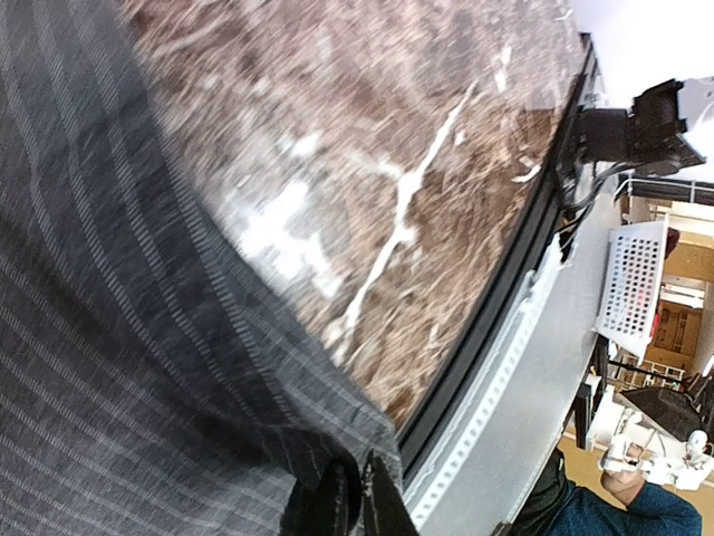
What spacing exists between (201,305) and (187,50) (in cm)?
8.8

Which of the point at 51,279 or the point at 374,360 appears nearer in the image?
the point at 51,279

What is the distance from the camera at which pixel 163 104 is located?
0.361 feet

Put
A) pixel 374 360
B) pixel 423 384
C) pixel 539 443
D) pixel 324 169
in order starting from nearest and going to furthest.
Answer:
pixel 324 169
pixel 374 360
pixel 423 384
pixel 539 443

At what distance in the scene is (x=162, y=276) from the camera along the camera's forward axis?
11.2cm

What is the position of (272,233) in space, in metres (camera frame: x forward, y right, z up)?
(0.148, -0.029, 0.014)

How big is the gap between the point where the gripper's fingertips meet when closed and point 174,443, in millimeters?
80

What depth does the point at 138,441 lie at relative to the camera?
0.391ft

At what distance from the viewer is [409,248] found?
0.204m

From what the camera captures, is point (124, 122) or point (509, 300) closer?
point (124, 122)

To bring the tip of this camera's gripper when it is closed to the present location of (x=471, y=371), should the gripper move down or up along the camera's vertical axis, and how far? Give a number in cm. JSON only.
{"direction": "down", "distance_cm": 2.5}

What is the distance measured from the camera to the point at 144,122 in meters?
0.102

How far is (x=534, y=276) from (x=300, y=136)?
0.276 metres

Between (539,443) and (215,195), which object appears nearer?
(215,195)

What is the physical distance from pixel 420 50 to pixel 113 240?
0.178 metres

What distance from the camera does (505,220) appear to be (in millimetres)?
276

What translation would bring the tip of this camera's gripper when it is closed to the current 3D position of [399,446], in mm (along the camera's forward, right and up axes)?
(144, 33, -64)

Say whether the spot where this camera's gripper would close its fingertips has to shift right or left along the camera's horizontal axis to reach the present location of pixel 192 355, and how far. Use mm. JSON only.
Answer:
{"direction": "left", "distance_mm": 55}

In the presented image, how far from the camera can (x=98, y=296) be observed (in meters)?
0.105

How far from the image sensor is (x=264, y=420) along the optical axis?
13.3 cm

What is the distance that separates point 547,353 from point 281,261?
378mm

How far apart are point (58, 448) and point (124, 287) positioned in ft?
0.214

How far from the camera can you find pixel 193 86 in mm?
115

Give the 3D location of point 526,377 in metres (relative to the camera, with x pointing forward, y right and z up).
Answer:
(0.367, 0.190, -0.115)

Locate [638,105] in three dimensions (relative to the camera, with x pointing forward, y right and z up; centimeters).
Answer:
(28.8, 29.9, 16.8)

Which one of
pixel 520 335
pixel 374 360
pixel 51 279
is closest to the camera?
pixel 51 279
